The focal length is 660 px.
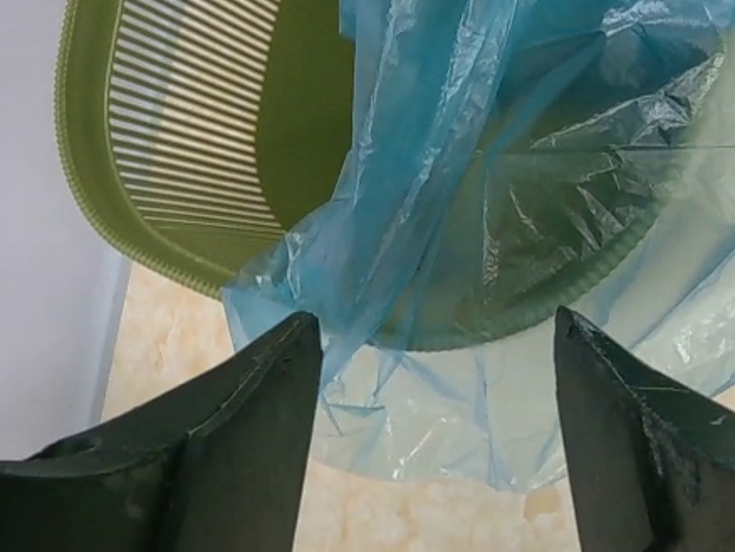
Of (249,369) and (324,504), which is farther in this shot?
(324,504)

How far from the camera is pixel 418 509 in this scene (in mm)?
503

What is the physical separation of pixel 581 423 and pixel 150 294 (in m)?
0.619

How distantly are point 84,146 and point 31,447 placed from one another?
0.533 m

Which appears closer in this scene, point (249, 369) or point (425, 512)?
point (249, 369)

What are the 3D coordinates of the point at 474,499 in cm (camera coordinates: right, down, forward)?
(7.8, 16.2, 47.9)

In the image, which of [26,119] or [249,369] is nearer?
[249,369]

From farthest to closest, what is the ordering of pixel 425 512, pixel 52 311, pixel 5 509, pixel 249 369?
1. pixel 52 311
2. pixel 425 512
3. pixel 249 369
4. pixel 5 509

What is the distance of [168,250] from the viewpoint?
25.6 centimetres

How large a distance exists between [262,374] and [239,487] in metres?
0.019

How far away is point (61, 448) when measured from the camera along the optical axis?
0.262 feet

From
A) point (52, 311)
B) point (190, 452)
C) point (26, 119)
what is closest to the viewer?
point (190, 452)

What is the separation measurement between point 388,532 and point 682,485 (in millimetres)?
481

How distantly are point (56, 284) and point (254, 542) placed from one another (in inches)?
25.45

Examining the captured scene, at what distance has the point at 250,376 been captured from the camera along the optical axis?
106 millimetres

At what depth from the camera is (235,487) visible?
9.2cm

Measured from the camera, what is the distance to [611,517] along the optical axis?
98mm

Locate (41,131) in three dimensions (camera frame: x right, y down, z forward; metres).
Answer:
(-0.304, -0.136, 0.634)

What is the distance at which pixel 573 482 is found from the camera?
0.125 metres

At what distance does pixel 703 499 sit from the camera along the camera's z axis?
2.45 inches

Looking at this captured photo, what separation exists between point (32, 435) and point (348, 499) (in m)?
0.355

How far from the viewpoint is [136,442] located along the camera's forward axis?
81 millimetres

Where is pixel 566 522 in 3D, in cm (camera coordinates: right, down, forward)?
(13.5, 16.8, 44.1)
